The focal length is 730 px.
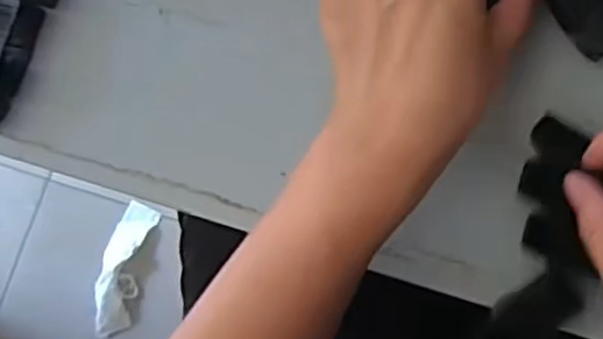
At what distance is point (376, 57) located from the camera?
0.30 m

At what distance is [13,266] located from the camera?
103.9 cm

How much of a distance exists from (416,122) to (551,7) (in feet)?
0.37

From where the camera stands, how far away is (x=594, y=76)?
343 mm

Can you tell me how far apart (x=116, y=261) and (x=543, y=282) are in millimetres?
740

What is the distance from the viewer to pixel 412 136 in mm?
284

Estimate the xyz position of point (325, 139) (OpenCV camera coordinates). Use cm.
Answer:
(1.1, -1.3, 30.4)

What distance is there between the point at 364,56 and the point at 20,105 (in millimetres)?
205

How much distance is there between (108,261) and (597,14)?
0.78m

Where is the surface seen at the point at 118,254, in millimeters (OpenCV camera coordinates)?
(-226, 104, 988)

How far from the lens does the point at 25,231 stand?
103.6cm

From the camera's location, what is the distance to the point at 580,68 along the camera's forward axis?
0.34 m

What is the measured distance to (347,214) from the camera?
0.28 metres

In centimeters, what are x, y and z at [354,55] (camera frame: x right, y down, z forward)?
(2.3, -4.8, 30.5)

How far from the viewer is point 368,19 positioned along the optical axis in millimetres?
300

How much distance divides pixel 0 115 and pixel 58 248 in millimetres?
662

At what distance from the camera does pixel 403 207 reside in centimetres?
29.0
